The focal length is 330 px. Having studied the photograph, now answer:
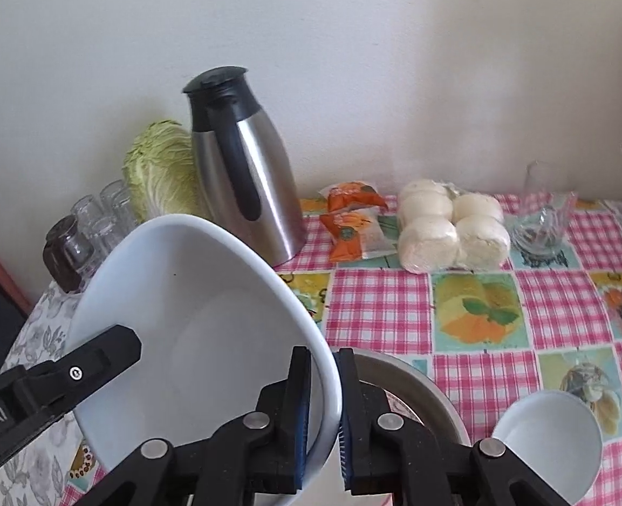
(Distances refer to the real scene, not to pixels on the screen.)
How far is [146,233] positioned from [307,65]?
0.448 metres

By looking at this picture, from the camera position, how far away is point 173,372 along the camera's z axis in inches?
5.52

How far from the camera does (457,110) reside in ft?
1.530

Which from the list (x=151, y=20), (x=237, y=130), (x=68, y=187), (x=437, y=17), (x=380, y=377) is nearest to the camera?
(x=380, y=377)

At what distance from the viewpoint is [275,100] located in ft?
1.656

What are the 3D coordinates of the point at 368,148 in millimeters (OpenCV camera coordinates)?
(97, -180, 544)

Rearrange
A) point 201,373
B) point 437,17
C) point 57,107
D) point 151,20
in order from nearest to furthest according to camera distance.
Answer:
point 201,373, point 437,17, point 151,20, point 57,107

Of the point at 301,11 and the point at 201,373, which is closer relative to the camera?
the point at 201,373

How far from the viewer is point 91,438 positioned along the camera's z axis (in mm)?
102

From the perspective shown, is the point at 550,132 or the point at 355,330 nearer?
the point at 355,330

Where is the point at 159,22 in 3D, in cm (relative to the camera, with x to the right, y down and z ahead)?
(-25.5, -38.9, 41.6)

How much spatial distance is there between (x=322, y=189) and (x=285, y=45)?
252 mm

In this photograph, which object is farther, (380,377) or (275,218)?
(275,218)

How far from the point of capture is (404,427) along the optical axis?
0.071 meters

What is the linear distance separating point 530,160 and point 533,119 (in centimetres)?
8.3

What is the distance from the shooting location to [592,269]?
35.1 cm

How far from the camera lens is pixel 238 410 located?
0.421 ft

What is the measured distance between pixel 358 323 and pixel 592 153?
55.0 centimetres

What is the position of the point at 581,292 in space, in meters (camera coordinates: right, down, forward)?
(0.358, 0.047, 0.329)

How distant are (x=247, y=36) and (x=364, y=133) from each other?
0.827 feet

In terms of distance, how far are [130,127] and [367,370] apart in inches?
24.28

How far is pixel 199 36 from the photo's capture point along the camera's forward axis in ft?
1.424

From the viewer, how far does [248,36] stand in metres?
0.430
